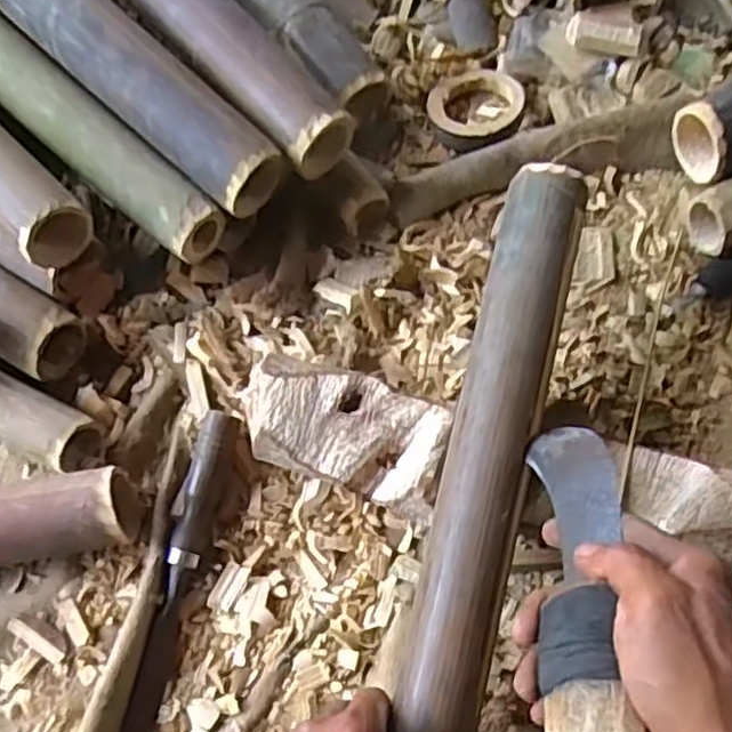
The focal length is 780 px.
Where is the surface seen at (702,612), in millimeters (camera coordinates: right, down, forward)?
(140, 102, 306)

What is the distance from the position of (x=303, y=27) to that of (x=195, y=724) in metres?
0.507

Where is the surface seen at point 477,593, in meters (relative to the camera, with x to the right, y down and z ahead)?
(0.065, 0.132, 0.437)

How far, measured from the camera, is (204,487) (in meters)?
0.531

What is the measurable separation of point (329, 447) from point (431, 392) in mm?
98

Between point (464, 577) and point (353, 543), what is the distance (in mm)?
113

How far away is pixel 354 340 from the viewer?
0.578 m

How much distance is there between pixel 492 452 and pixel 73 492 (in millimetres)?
267

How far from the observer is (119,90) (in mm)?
562

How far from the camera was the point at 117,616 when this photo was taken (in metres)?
0.528

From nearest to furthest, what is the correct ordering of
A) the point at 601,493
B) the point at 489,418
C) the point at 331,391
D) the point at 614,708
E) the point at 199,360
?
the point at 614,708, the point at 601,493, the point at 489,418, the point at 331,391, the point at 199,360

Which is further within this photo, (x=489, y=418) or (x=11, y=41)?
(x=11, y=41)

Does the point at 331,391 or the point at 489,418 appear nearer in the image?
the point at 489,418

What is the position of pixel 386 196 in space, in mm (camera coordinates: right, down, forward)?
(16, -123, 606)

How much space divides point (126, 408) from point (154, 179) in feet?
0.520

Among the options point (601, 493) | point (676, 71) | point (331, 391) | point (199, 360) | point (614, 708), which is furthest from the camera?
point (676, 71)

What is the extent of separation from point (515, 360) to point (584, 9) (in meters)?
0.331

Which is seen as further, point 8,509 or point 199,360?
point 199,360

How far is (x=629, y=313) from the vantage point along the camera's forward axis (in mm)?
586

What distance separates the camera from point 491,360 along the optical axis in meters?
0.475

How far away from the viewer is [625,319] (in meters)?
0.583

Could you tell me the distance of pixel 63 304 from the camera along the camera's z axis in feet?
1.947

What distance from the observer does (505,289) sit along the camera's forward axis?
0.487m
